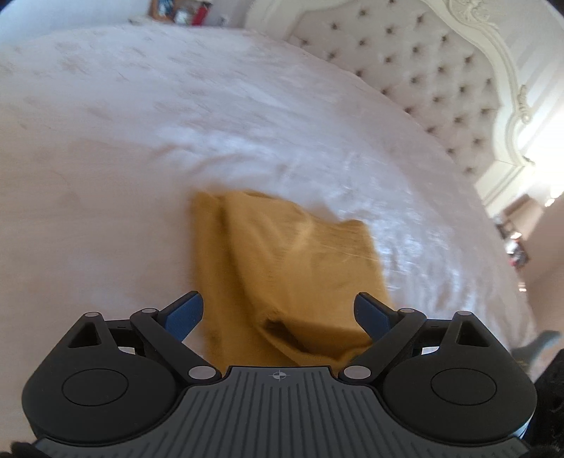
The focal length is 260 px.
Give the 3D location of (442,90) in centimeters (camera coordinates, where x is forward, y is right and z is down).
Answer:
(97.5, 82.0, -72.9)

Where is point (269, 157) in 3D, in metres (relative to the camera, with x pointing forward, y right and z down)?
(0.386, -0.015, -0.119)

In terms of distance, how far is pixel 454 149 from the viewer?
111.4 cm

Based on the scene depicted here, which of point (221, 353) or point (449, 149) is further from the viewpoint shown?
point (449, 149)

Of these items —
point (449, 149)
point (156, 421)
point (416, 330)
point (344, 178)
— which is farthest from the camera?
point (449, 149)

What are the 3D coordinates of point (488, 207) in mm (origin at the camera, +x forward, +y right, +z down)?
(1202, 1262, -170)

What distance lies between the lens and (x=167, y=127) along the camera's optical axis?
1.015 ft

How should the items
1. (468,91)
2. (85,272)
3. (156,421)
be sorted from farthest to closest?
(468,91) → (85,272) → (156,421)

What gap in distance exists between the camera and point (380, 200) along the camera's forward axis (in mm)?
516

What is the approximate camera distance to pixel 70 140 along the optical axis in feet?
0.702

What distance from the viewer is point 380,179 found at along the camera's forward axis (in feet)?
1.939

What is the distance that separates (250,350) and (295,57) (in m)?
1.129

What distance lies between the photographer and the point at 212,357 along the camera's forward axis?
177 millimetres

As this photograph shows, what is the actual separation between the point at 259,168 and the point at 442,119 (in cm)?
122.4

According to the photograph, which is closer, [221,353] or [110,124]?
[221,353]

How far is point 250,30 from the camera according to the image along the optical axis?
990 mm

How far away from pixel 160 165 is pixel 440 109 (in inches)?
53.10

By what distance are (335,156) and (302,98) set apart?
29.3 cm

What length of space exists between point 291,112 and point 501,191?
1.400 metres

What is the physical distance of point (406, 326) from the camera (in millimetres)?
82

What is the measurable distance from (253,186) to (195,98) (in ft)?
0.713

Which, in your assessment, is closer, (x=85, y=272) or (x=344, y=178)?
(x=85, y=272)

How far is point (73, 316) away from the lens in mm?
137
